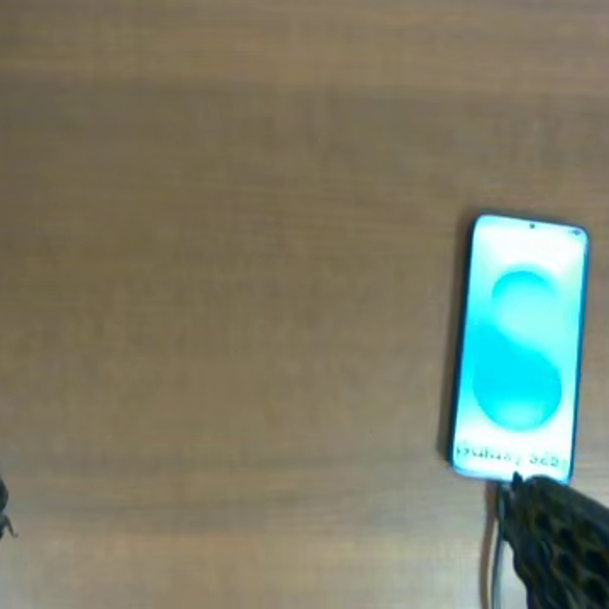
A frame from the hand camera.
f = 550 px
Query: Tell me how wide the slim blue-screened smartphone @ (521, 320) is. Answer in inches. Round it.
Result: 3
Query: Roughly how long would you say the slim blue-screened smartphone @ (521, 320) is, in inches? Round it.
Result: 6
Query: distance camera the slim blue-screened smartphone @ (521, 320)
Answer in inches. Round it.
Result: 13
